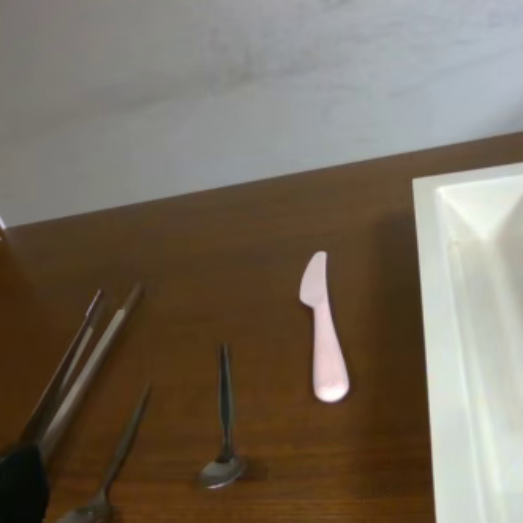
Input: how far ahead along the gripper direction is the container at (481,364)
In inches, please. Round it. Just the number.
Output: 7
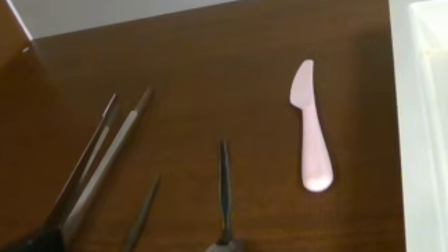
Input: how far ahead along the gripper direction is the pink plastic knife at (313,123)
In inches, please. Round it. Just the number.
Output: 10
